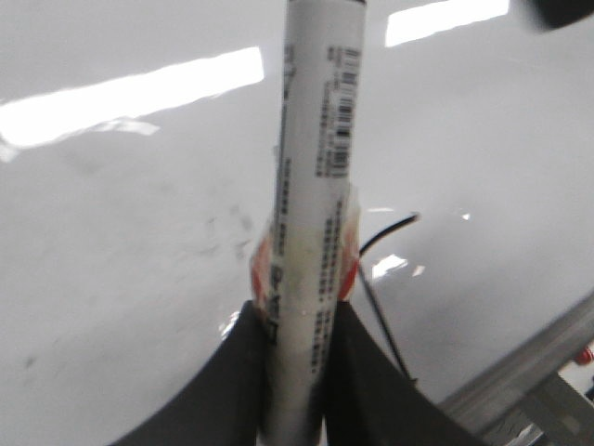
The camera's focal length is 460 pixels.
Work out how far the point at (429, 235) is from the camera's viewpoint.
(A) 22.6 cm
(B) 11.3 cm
A
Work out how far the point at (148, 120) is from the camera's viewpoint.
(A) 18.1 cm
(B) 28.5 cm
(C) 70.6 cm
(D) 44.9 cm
A
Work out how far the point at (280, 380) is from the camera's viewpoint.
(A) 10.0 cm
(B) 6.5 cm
A
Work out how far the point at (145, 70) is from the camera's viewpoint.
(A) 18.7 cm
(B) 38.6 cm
A
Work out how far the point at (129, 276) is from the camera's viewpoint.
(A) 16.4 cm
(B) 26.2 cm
A
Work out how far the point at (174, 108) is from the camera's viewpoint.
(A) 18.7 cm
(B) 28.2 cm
A
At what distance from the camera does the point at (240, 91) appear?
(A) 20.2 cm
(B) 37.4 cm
A
